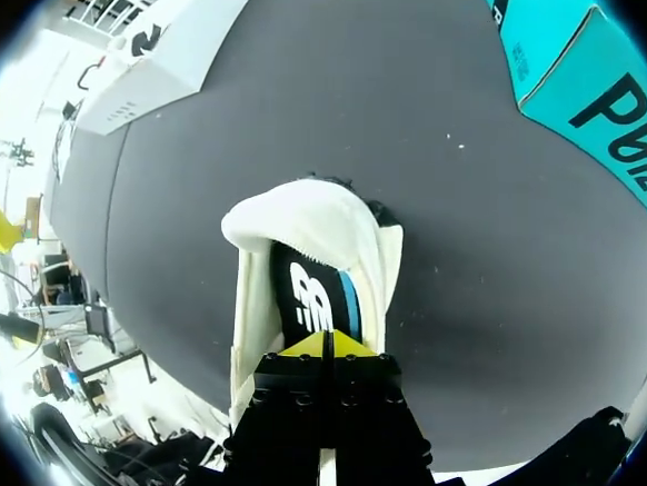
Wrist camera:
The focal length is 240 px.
### I'd like the distance from the camera to the surface at (187, 422). Use millimetres. A rough figure will do.
about 1344mm

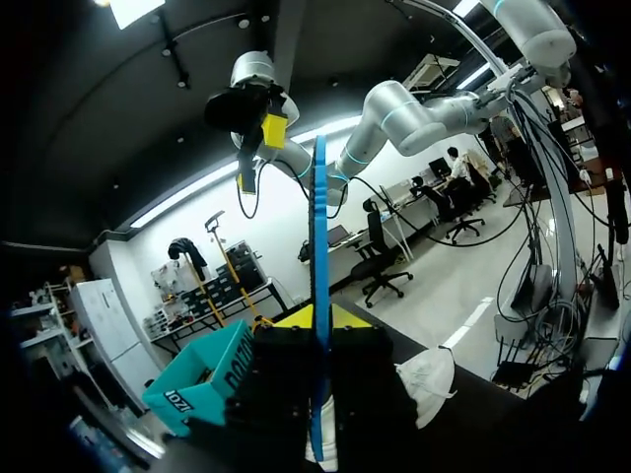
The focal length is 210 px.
### I'd like the distance from the camera to the surface at (249, 309). Use millimetres. A rough figure will do.
about 3104mm

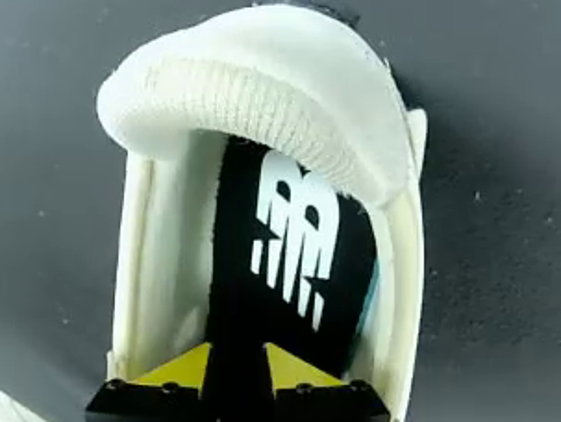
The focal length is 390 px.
### I'd like the distance from the camera to the surface at (523, 156). Use millimetres. A rough figure will do.
about 147mm

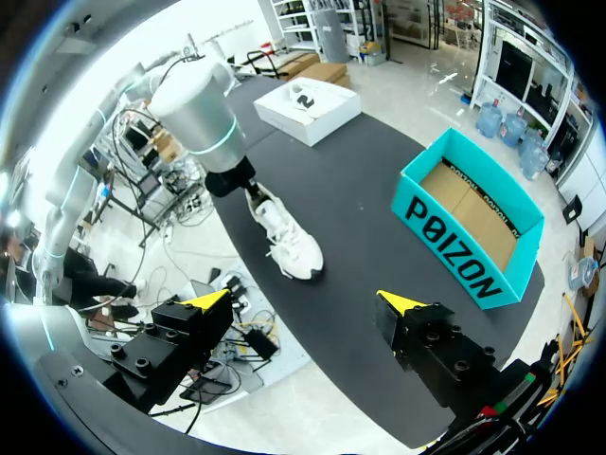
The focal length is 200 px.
### I'd like the distance from the camera to the white box near (308, 109). Use millimetres. A rough figure will do.
about 762mm

